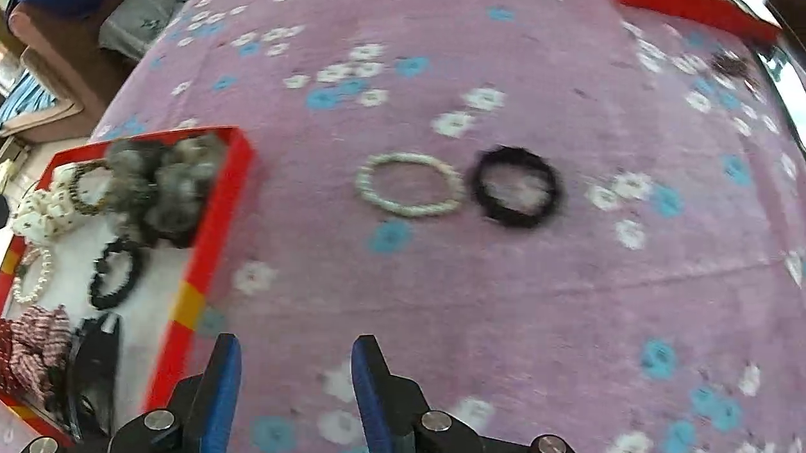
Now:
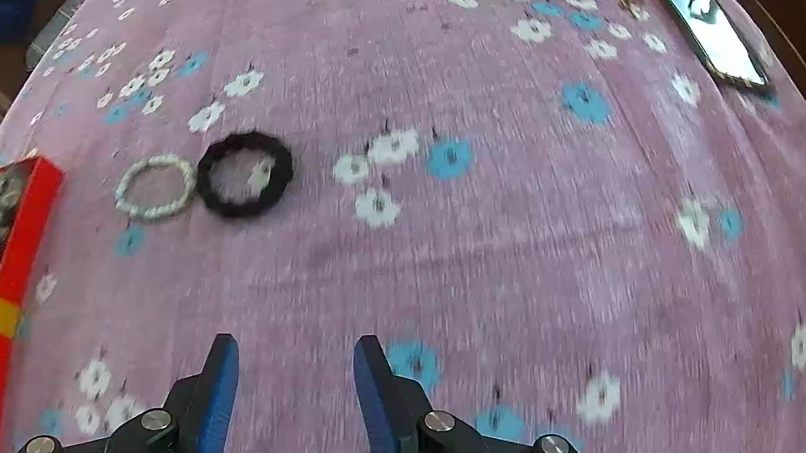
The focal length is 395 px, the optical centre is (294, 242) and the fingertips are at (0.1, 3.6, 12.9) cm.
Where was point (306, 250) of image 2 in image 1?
[584, 264]
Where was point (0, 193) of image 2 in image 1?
[193, 161]
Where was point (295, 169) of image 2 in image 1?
[559, 191]
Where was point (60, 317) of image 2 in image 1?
[285, 314]
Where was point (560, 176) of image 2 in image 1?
[730, 226]
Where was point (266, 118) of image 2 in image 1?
[521, 138]
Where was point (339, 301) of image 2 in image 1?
[612, 308]
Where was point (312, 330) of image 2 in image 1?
[598, 332]
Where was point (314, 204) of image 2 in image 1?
[583, 224]
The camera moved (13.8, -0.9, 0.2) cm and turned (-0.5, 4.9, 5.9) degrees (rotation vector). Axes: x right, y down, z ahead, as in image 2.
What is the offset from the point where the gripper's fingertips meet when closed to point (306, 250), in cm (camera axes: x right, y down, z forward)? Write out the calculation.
Same point in image 1: (584, 264)
Lens distortion: too large to triangulate
Estimated depth ≈ 18.3 cm
Right of the camera = (x − centre x) × depth / focal length = (306 − 294) × 18.3 / 395 = 0.6 cm
Down from the camera = (y − centre y) × depth / focal length = (250 − 242) × 18.3 / 395 = 0.4 cm
Offset = (right, down, depth) − fingertips = (0.6, 0.4, 18.3) − (0.1, 3.6, 12.9) = (0.5, -3.2, 5.4) cm
Between the fingers? no
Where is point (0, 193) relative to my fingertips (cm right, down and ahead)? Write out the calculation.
Same point in image 1: (193, 161)
Lens distortion: too large to triangulate
Estimated depth ≈ 24.4 cm
Right of the camera ≈ -23.0 cm
Down from the camera ≈ -3.9 cm
Offset = (right, down, depth) − fingertips = (-23.0, -3.9, 24.4) − (0.1, 3.6, 12.9) = (-23.1, -7.5, 11.5) cm
Between the fingers? no
